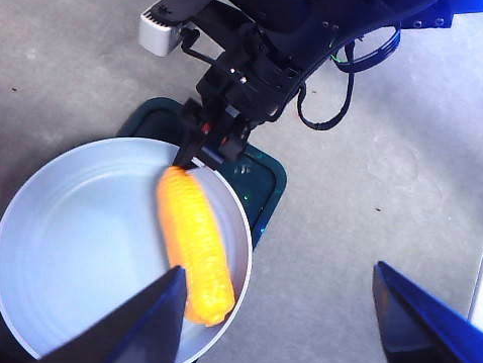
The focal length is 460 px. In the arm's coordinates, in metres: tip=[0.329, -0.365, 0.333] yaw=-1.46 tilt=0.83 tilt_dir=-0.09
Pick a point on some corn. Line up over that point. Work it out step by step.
Corn: pixel (195, 243)
Going straight down, the gripper lands at: (208, 356)
Error right in the picture ~ -0.020 m
Error up in the picture ~ 0.083 m
Picture right, in the arm's axes = (cos(yaw), sin(yaw)) = (cos(-1.46), sin(-1.46)) = (0.111, -0.994)
Picture up, in the arm's axes = (-sin(yaw), cos(yaw)) = (0.994, 0.111)
Move = error right * picture right + error up * picture up = -0.020 * (0.111, -0.994) + 0.083 * (0.994, 0.111) = (0.080, 0.029) m
Target = tip + move = (0.329, -0.365) + (0.080, 0.029) = (0.409, -0.336) m
Distance to move = sqrt(0.080**2 + 0.029**2) = 0.085 m
Lined up to begin with (within 0.02 m)? 0.085 >= 0.02, so no
